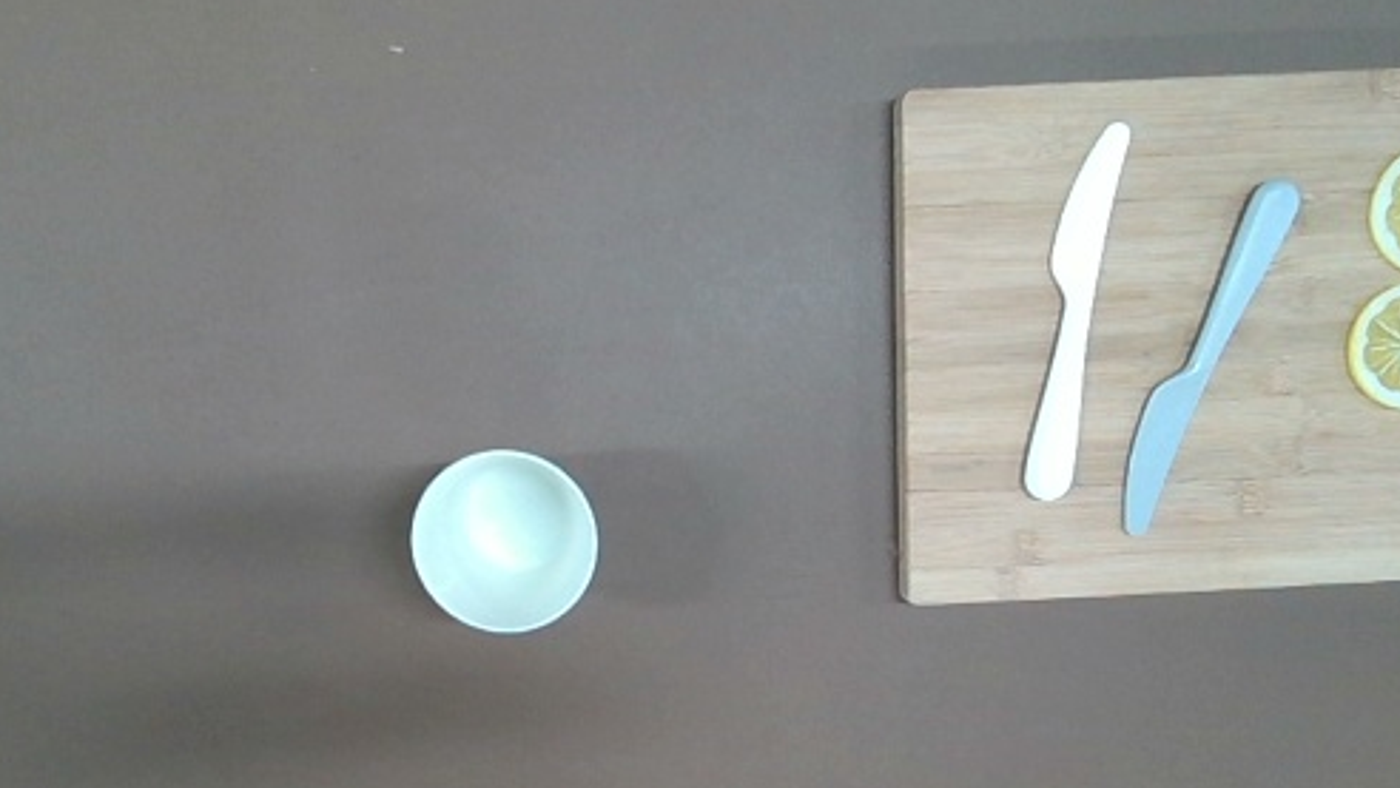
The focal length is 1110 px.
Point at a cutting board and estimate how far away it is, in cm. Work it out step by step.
Pixel: (1304, 485)
Edge pixels: (1199, 80), (1219, 586)
Apparent span = sqrt((1219 - 1199)^2 + (586 - 80)^2) = 506 px
Physical span ≈ 23.6 cm
Depth = focal length * physical span / apparent span = 1110 * 23.6 / 506 = 51.8 cm
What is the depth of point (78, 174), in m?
0.506
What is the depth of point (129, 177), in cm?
50.6
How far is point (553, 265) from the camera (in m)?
0.517
